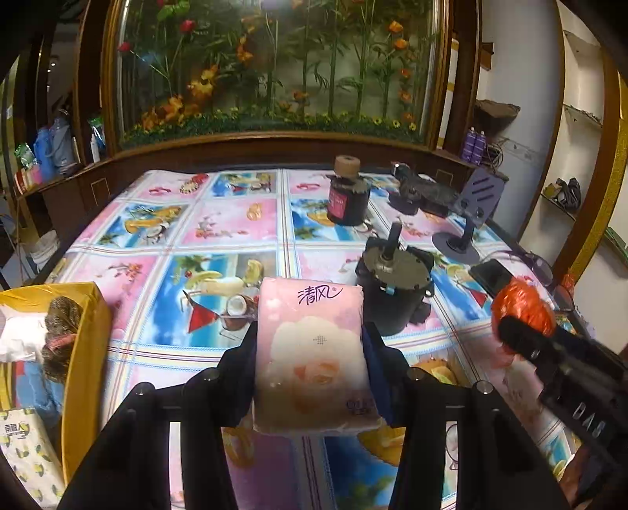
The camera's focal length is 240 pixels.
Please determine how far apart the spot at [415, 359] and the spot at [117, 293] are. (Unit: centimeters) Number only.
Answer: 30.5
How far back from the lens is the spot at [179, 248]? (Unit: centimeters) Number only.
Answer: 27.0
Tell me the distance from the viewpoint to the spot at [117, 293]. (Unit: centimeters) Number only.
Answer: 20.0
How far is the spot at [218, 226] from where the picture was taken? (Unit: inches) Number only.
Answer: 12.4
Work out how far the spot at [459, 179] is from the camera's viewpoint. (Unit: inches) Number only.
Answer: 46.3
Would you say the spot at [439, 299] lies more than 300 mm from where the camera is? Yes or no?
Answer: No.
